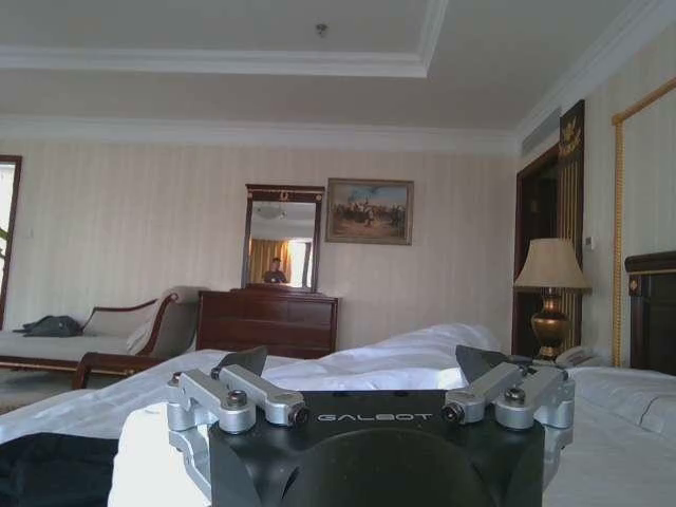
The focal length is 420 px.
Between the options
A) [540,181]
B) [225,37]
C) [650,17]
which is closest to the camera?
[650,17]

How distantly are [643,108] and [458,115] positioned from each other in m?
1.596

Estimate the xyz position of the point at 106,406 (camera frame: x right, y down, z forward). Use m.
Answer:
(-0.601, 0.383, 1.062)

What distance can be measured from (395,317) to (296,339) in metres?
0.935

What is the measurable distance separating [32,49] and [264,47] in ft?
5.638

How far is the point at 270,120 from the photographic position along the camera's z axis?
3.771 metres

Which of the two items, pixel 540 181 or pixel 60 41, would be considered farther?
pixel 540 181

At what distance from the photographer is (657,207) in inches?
73.94

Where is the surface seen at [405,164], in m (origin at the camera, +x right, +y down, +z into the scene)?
(0.590, -0.844, 3.780)

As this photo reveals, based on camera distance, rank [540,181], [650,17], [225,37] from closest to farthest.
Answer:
[650,17]
[225,37]
[540,181]

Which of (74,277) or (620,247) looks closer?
(620,247)

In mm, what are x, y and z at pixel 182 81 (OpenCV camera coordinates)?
(-1192, -1326, 3134)

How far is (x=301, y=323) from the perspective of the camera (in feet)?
10.754

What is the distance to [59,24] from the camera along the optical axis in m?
2.694

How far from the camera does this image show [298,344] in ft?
10.693

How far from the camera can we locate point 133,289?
12.554ft

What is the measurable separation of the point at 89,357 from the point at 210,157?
240.9cm

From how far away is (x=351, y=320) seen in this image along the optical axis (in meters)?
3.696

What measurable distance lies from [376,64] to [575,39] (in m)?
1.210

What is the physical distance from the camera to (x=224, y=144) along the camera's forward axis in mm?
3892

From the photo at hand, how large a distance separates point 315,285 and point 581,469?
9.486 ft

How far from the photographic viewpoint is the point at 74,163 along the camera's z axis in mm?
3957

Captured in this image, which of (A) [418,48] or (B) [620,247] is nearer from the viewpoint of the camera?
(B) [620,247]
